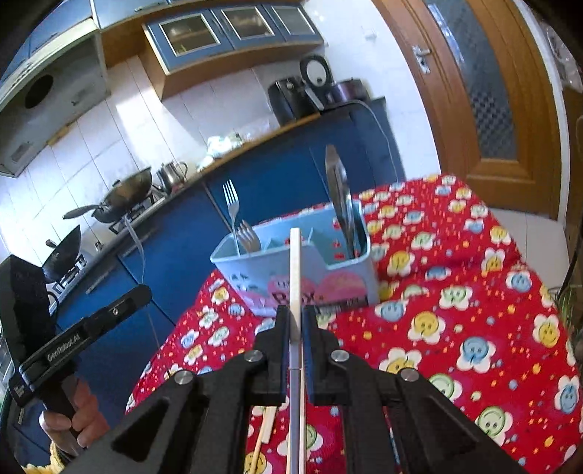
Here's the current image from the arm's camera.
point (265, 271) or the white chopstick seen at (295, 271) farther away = point (265, 271)
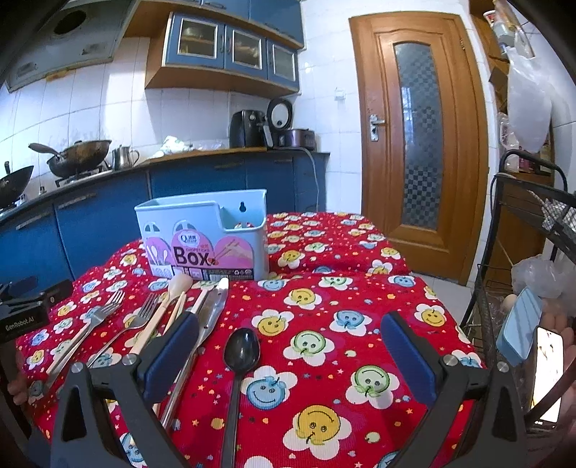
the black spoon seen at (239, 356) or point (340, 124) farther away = point (340, 124)
